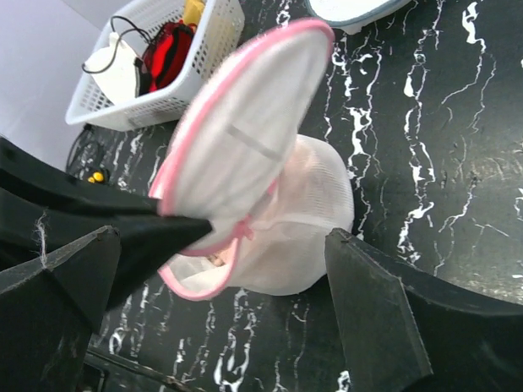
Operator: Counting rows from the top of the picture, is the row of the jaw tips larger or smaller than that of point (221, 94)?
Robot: larger
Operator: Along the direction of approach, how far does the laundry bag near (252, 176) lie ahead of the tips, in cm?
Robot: about 6.1 centimetres
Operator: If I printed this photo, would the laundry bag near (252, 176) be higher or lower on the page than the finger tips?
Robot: higher
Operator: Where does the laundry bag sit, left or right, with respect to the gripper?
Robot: right
